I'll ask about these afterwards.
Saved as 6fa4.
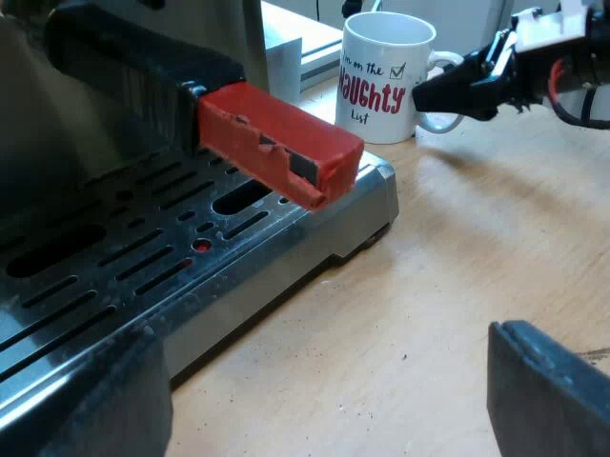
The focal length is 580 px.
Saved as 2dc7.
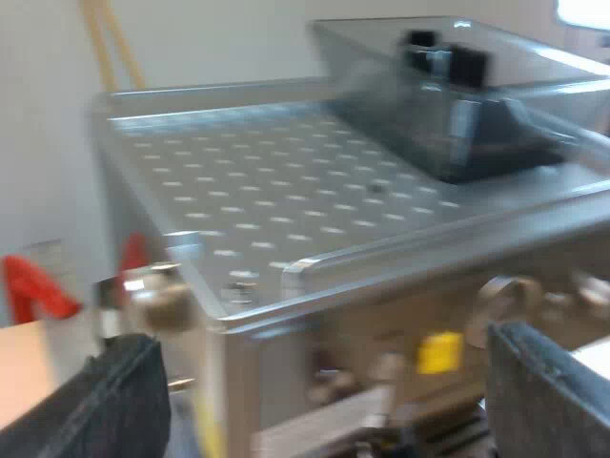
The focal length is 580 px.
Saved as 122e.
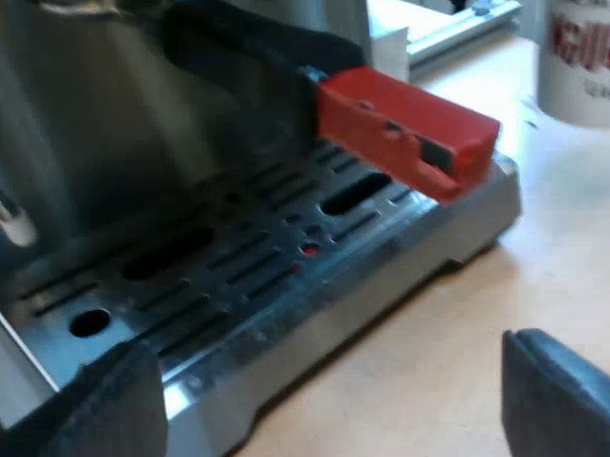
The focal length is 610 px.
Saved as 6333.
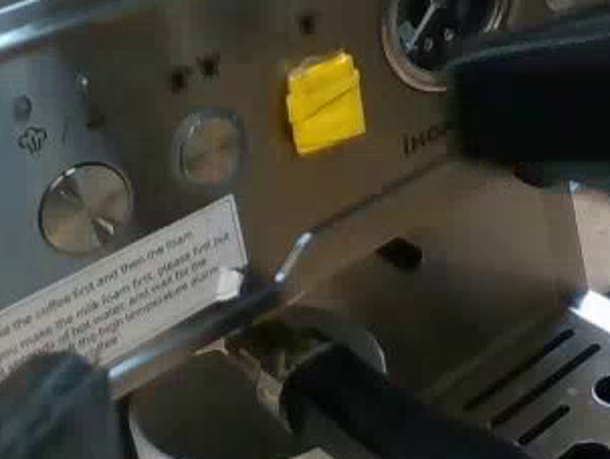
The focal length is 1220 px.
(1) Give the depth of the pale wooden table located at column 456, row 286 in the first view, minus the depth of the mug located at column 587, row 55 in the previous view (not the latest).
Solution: 59mm
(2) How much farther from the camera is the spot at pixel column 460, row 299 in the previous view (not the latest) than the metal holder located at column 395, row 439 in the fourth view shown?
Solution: 81mm
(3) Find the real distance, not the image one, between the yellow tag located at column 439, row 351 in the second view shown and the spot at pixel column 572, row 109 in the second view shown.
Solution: about 187mm
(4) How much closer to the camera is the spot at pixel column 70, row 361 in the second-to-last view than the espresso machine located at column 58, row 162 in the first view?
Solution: 72mm
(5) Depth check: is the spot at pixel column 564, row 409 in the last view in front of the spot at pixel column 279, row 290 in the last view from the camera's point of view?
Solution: no
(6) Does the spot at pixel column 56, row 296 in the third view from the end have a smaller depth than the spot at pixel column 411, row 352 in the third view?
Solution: no
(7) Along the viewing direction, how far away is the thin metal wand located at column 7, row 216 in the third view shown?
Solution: about 295mm
